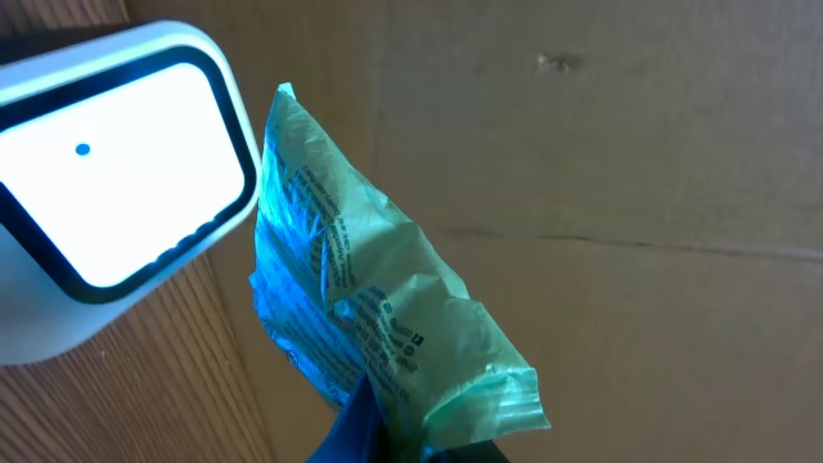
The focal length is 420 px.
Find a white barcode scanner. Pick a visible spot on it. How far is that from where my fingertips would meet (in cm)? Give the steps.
Where the fingertips would meet: at (406, 382), depth ≈ 9.5 cm
White barcode scanner: at (130, 165), depth ≈ 14.4 cm
Ahead = object depth - fingertip depth = 14.4 - 9.5 = 4.9 cm
Right of the fingertips ≈ -9.6 cm
Down from the fingertips ≈ -5.7 cm
Total distance = √(ahead² + right² + down²) = √(4.9² + (-9.6)² + (-5.7)²) = 12.2 cm
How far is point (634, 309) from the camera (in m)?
0.254
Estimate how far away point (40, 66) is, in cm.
11.7
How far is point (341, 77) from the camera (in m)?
0.228
